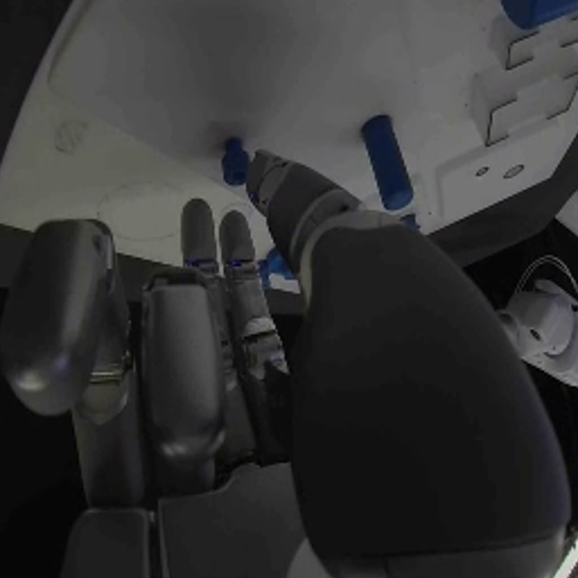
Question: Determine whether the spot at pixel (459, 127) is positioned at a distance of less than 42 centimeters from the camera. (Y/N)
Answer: Y.

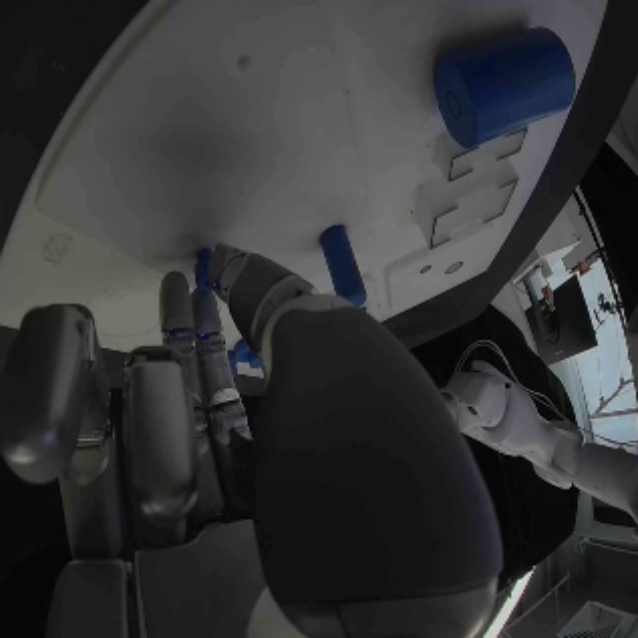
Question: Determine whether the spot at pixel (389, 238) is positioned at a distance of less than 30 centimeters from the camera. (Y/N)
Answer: Y.

